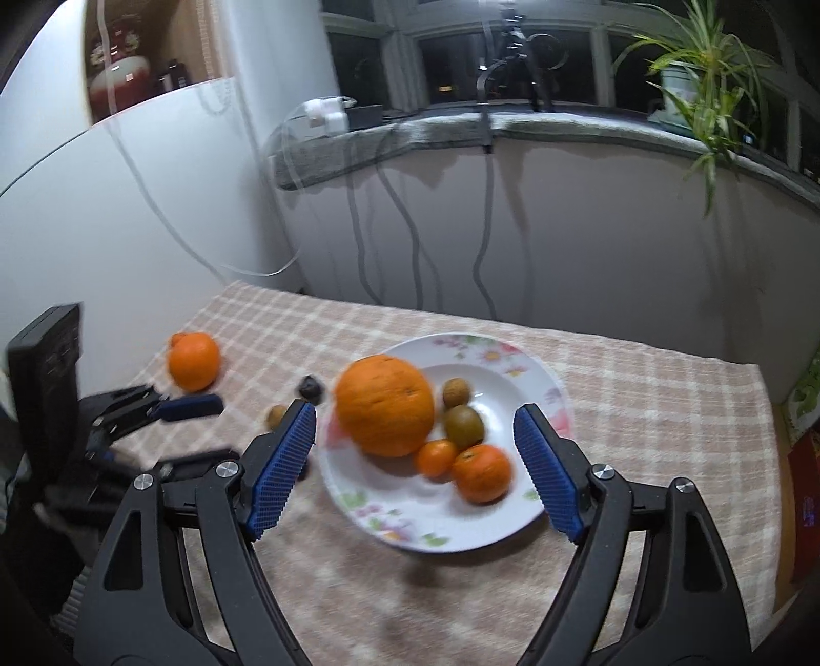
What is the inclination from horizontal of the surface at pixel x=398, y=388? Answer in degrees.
41
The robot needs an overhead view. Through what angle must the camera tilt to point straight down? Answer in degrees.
50
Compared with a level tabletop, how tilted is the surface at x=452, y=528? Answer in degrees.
37
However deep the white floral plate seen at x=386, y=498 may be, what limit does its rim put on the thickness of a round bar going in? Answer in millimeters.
167
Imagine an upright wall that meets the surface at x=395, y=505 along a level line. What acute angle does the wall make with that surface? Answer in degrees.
50
